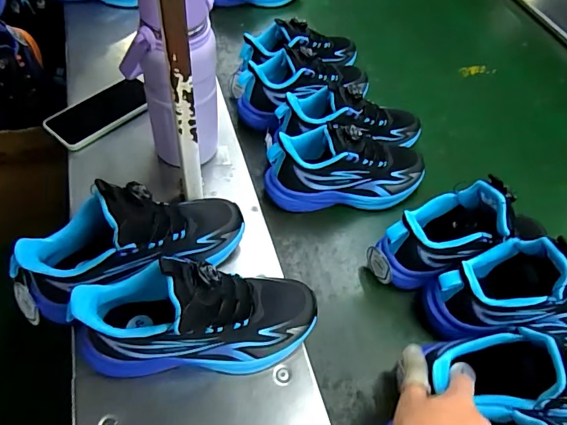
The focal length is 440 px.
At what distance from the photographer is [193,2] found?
0.442 metres

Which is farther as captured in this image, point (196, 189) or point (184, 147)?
point (196, 189)

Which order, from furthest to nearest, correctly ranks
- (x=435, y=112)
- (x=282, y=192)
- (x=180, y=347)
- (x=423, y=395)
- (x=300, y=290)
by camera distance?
1. (x=435, y=112)
2. (x=282, y=192)
3. (x=300, y=290)
4. (x=180, y=347)
5. (x=423, y=395)

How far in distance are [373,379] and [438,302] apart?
11.3cm

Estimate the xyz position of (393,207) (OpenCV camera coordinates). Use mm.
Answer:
(162, -7, 638)

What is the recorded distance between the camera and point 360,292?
547 mm

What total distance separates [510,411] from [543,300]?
0.426 ft

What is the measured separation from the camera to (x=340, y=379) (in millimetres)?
488

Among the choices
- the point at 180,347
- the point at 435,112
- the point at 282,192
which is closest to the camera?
the point at 180,347

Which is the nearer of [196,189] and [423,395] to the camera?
[423,395]

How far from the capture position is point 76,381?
444 mm

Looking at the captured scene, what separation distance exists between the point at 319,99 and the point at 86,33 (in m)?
0.508

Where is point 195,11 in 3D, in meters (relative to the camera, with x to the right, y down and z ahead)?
(-0.092, -0.210, 0.453)

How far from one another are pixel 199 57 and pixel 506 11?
85.6cm

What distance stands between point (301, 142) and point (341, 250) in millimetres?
156

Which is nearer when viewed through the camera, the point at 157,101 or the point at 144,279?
the point at 144,279

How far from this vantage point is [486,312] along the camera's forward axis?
476mm

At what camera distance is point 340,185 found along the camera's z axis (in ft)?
1.942

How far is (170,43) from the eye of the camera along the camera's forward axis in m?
0.376

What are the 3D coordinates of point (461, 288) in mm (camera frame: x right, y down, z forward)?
(191, 82, 468)

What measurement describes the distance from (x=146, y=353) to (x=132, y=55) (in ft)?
1.018

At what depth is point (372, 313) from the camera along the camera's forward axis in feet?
1.749

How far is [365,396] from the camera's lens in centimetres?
47.7
